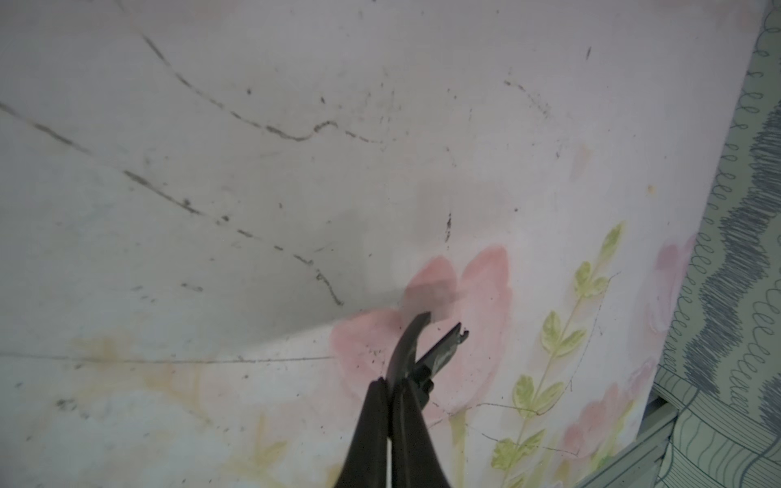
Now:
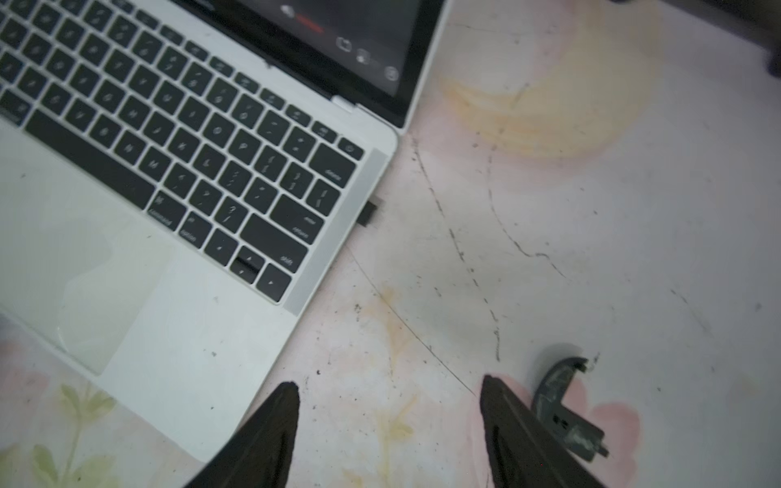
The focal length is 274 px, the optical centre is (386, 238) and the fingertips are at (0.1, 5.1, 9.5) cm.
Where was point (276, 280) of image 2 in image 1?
out of view
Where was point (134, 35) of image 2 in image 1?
out of view
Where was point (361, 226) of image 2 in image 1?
out of view
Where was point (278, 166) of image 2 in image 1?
out of view
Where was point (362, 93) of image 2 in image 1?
out of view
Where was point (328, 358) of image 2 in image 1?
[91, 486]
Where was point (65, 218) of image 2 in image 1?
out of view
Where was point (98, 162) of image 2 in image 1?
out of view
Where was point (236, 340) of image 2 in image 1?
out of view
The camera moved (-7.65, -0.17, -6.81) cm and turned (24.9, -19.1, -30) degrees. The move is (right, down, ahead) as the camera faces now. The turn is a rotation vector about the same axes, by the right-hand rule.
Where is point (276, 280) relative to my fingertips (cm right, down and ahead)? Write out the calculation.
Match in image 1: out of view, so can't triangulate
Estimated depth ≈ 16.4 cm
Right of the camera ≈ -6.6 cm
Down from the camera ≈ 2.3 cm
From the fingertips = (right, down, depth) - fingertips = (-6.6, 2.3, 16.4) - (0.1, 5.1, 9.5) = (-6.7, -2.8, 6.9) cm
Between the fingers? no
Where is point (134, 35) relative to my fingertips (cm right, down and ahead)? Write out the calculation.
Match in image 1: out of view, so can't triangulate
Estimated depth ≈ 17.3 cm
Right of the camera ≈ -16.0 cm
Down from the camera ≈ -12.0 cm
From the fingertips = (right, down, depth) - fingertips = (-16.0, -12.0, 17.3) - (0.1, 5.1, 9.5) = (-16.1, -17.1, 7.8) cm
Between the fingers? no
